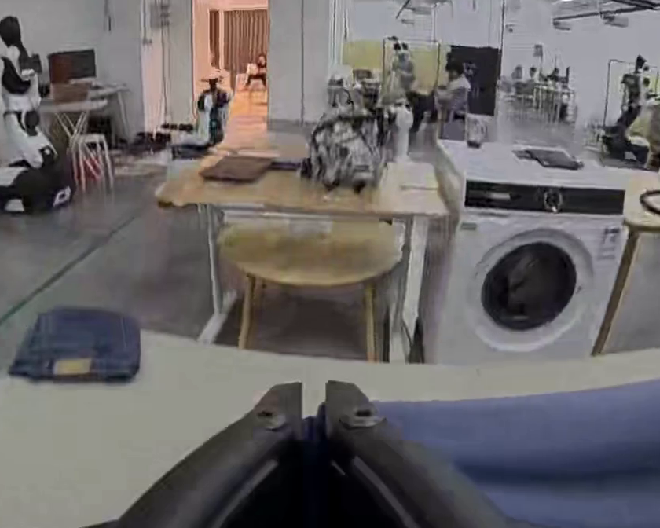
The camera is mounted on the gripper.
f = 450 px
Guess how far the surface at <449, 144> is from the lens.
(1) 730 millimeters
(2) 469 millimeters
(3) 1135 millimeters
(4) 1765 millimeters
4
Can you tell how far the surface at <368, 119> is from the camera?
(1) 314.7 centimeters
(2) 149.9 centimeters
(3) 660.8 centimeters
2
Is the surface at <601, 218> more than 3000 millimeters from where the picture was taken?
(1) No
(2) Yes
1
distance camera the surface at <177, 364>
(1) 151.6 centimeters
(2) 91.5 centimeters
2
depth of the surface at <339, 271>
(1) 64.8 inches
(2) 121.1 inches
1
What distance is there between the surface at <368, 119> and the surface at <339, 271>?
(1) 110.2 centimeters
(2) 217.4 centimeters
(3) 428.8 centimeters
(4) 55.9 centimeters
4
